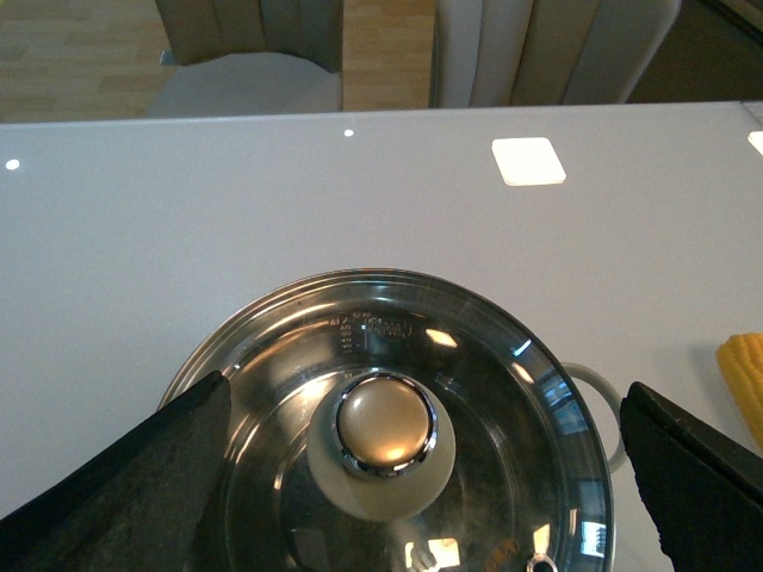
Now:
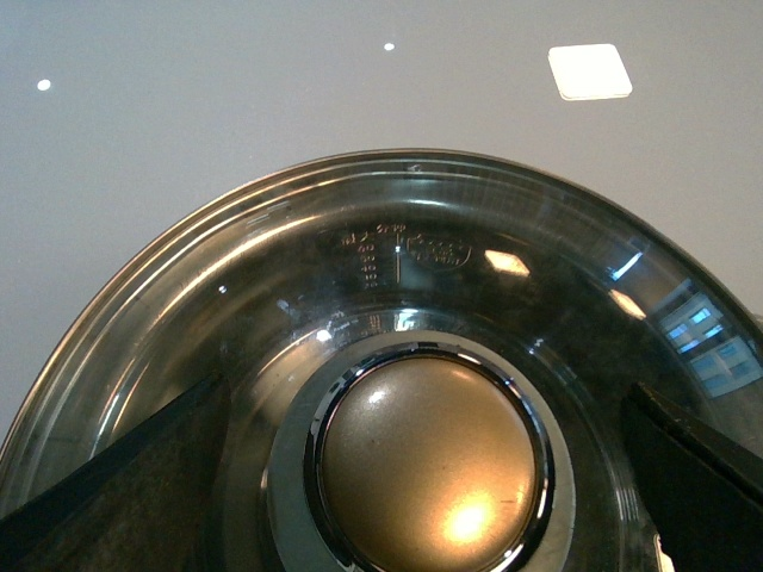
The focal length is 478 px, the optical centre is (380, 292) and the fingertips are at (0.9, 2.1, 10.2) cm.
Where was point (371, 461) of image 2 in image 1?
[360, 420]
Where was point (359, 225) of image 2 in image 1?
[341, 313]
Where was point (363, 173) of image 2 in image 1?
[344, 282]
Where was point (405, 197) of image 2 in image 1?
[371, 296]
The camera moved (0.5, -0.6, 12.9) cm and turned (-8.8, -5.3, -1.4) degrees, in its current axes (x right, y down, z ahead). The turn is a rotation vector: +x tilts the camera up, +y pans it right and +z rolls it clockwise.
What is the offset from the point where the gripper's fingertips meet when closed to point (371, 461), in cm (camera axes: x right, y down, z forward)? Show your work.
In image 1: (360, 420)
Lens distortion: small
With the camera's turn undone = (360, 420) rotated by (8.8, 5.3, 1.4) degrees = (402, 344)
Shift in y = 344 - 461 = -117 px
Pixels from centre = 344 - 292 = 52 px
Depth = (focal length * move down - pixels from centre * move ahead) / shift = (478 * (-0.6) - 52 * 12.9) / (-117) = (-286.8 - 670.8) / (-117) = -957.6 / (-117) = 8.2 cm
Right of the camera = (x - centre x) * depth / focal length = (371 - 380) * 8.2 / 478 = -0.2 cm
Down from the camera = (y - centre y) * depth / focal length = (461 - 292) * 8.2 / 478 = 2.9 cm
From the fingertips = (right, down, depth) - fingertips = (-0.2, 2.9, 8.2) - (0.9, 2.1, 10.2) = (-1.1, 0.8, -2.0) cm
Would the fingertips close on that exact spot? yes
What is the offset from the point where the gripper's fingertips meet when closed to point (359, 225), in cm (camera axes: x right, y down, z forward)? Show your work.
In image 1: (341, 313)
Lens distortion: small, but the parallax is too slight for a reliable depth
Depth ≈ 18.3 cm
Right of the camera = (x - centre x) * depth / focal length = (359 - 380) * 18.3 / 478 = -0.8 cm
Down from the camera = (y - centre y) * depth / focal length = (225 - 292) * 18.3 / 478 = -2.6 cm
From the fingertips = (right, down, depth) - fingertips = (-0.8, -2.6, 18.3) - (0.9, 2.1, 10.2) = (-1.7, -4.7, 8.1) cm
Would the fingertips close on that exact spot? no
